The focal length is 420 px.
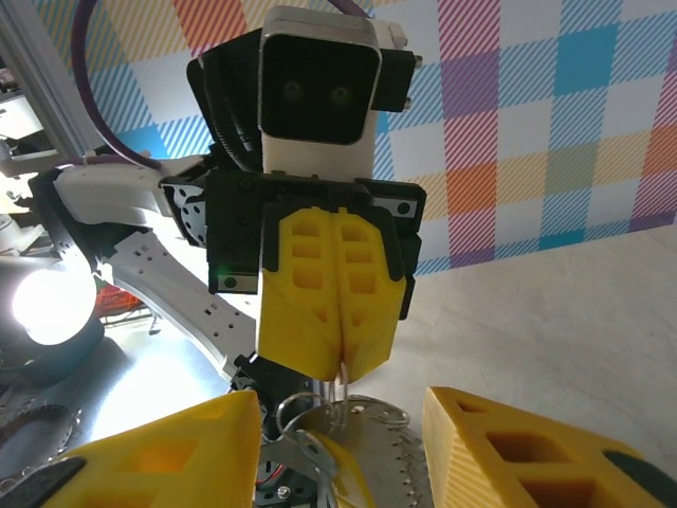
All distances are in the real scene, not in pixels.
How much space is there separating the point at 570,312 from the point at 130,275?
0.593 m

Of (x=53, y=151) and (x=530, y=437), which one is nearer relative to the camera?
(x=530, y=437)

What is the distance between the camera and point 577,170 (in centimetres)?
72.1

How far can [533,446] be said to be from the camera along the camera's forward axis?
7.1 cm

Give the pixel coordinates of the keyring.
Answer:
[289,405]

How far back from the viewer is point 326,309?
130mm

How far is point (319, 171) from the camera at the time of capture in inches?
7.61

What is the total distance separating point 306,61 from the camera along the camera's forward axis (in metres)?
0.148

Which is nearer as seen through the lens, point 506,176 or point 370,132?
point 370,132

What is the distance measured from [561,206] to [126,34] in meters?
0.758

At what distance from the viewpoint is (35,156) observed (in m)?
0.772

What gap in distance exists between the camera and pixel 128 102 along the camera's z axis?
1.998ft

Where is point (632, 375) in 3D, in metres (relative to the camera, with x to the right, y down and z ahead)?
(0.367, 0.147, 0.506)

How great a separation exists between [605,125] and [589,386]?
43.5 cm

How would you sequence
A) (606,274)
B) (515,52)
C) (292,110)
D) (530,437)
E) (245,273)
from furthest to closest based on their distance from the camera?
(606,274)
(515,52)
(245,273)
(292,110)
(530,437)

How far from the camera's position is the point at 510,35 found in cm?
59.1

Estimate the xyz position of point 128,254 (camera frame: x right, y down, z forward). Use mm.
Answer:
(-224, -1, 452)

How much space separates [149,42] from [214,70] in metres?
0.443
